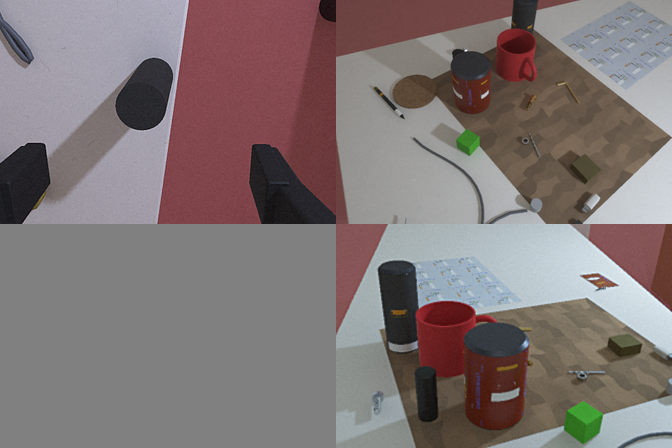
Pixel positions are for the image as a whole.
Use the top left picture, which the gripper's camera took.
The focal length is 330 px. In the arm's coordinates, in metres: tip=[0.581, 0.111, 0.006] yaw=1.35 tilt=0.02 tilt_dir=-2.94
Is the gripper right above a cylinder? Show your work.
Cylinder: pixel (145, 95)
Going straight down, the gripper lands at: (163, 110)
Offset right in the image ≈ -0.009 m
Offset up in the image ≈ 0.009 m
Image right, in the arm's axes = (cos(yaw), sin(yaw)) = (cos(1.35), sin(1.35)) = (0.219, 0.976)
Image up, in the arm's axes = (-sin(yaw), cos(yaw)) = (-0.976, 0.219)
Move = offset right × image right + offset up × image up = -0.009 × (0.219, 0.976) + 0.009 × (-0.976, 0.219) = (-0.011, -0.007) m
New position = tip + move = (0.581, 0.111) + (-0.011, -0.007) = (0.570, 0.104) m
Distance to move = √((-0.011)² + (-0.007)²) = 0.013 m
Lined up (within 0.02 m)? 0.013 < 0.02, so yes
